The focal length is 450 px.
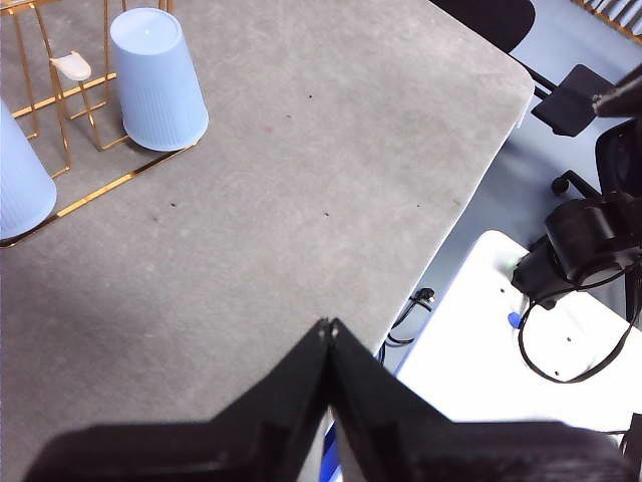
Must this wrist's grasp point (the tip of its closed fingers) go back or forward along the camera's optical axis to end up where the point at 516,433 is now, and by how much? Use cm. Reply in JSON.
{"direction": "back", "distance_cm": 7.7}

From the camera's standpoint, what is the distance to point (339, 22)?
70.7 cm

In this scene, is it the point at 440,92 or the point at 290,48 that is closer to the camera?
the point at 290,48

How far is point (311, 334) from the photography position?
118mm

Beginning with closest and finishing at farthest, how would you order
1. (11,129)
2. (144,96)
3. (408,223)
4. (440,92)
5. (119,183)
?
(11,129), (144,96), (119,183), (408,223), (440,92)

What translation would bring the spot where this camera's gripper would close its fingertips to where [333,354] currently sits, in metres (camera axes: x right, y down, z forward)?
(0.001, 0.000, -0.026)

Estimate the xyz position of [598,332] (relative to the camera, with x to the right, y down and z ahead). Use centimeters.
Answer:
(32.5, 11.0, 55.1)

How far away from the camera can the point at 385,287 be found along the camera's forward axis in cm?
49.7

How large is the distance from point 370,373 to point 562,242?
1.388 feet

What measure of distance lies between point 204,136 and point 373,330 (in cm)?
29.2

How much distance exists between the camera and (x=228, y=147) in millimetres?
529

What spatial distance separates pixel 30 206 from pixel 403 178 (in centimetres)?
40.5

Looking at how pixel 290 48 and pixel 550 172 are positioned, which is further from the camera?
pixel 550 172

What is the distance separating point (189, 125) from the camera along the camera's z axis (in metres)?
0.453

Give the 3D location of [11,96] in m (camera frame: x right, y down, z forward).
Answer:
(-0.334, -0.153, 0.480)

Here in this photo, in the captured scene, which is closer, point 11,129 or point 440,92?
point 11,129

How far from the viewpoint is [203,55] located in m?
0.589

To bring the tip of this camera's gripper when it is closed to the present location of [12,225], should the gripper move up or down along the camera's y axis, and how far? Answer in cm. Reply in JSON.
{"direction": "up", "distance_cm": 4.0}

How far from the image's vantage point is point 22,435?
0.342 meters

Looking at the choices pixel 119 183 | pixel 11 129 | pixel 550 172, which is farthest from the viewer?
pixel 550 172

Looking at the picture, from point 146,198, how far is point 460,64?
0.545 m

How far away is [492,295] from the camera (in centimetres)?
53.4

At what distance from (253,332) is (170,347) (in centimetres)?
7.4

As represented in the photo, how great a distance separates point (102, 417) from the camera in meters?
0.363

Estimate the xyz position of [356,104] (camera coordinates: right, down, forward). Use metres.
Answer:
(0.039, -0.189, 0.629)

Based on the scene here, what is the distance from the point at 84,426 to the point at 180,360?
0.084m

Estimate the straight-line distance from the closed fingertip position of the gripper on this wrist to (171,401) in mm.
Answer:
301
